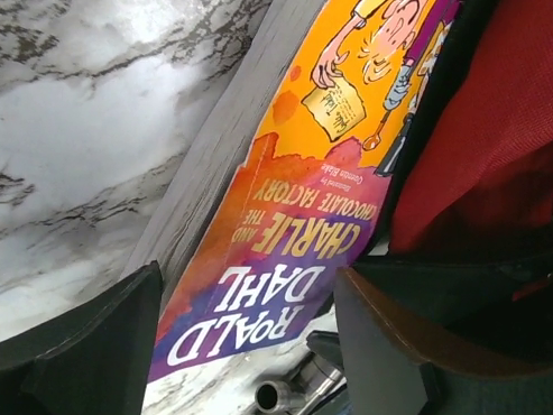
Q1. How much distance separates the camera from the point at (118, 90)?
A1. Looks like 0.121 m.

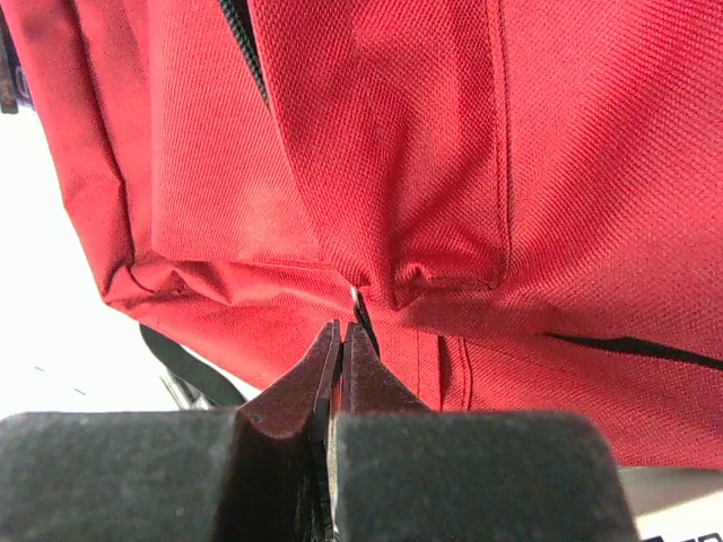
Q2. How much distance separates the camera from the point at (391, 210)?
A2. Looks like 0.131 m.

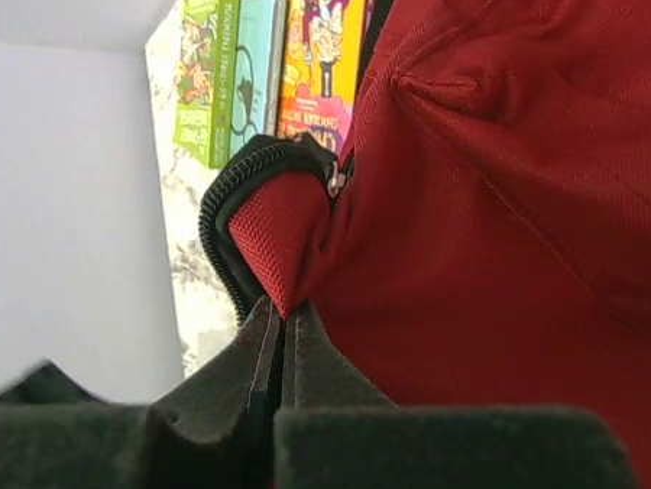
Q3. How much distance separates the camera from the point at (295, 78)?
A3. Looks like 0.500 m.

